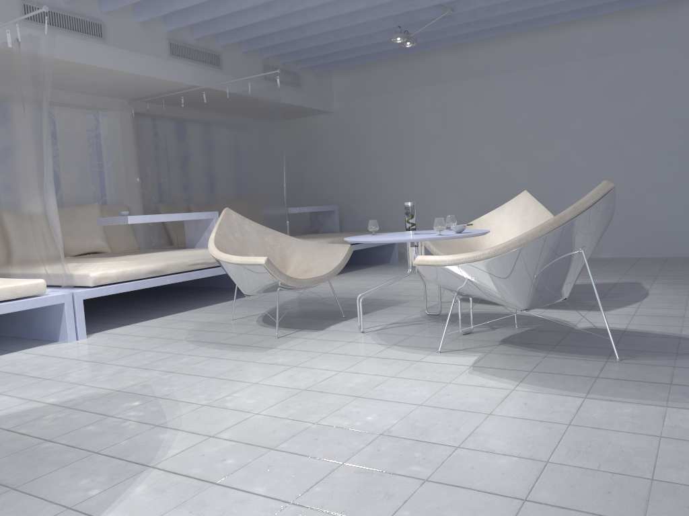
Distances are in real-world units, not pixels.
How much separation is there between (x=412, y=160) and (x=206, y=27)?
300 cm

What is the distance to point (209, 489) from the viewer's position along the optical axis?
155 centimetres

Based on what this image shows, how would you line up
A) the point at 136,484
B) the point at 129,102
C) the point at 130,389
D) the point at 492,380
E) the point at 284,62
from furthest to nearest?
1. the point at 284,62
2. the point at 129,102
3. the point at 130,389
4. the point at 492,380
5. the point at 136,484

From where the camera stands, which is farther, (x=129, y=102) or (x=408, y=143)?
(x=408, y=143)

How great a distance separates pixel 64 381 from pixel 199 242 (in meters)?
3.28

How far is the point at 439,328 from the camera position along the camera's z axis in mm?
3367

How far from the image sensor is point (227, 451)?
180 centimetres

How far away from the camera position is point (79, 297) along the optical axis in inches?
143

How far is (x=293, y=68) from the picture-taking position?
727 cm

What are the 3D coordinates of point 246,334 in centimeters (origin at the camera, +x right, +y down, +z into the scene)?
(-58, 45, 353)

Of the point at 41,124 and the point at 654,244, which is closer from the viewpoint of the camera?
the point at 41,124

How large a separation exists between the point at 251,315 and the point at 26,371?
1.54 metres

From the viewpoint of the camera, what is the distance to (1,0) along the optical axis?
168 inches

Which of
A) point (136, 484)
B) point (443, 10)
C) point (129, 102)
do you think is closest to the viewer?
point (136, 484)

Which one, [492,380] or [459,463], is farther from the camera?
[492,380]

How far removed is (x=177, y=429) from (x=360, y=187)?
6200mm

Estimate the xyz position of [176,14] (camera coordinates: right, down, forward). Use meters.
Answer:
(-1.54, -2.24, 5.47)

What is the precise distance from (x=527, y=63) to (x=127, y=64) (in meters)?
4.25

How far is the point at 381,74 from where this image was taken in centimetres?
765

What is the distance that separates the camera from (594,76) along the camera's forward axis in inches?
250

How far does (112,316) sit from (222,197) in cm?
177

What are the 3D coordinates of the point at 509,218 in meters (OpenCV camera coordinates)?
(1.21, -0.29, 4.36)

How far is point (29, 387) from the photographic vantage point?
8.68 ft
